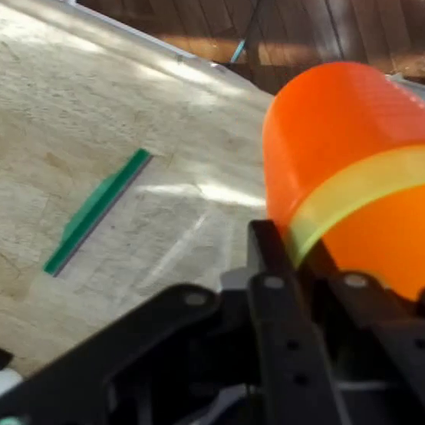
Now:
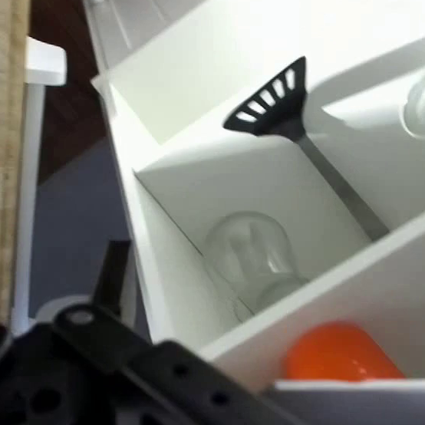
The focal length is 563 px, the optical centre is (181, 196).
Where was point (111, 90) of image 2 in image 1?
hidden
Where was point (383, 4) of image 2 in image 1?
out of view
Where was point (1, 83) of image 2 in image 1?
hidden
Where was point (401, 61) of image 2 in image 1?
out of view
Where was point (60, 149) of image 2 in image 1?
hidden
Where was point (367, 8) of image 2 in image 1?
out of view
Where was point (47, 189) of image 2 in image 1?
hidden
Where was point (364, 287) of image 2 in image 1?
out of view
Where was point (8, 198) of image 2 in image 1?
hidden
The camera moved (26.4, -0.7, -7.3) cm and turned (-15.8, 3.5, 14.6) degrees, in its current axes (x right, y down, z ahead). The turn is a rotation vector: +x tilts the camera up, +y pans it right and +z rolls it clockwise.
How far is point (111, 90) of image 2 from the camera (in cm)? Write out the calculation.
Same point in image 1: hidden, so can't triangulate
Estimated depth: about 73.7 cm
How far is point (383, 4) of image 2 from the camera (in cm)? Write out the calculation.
Same point in image 1: out of view, so can't triangulate
Estimated depth: about 62.8 cm
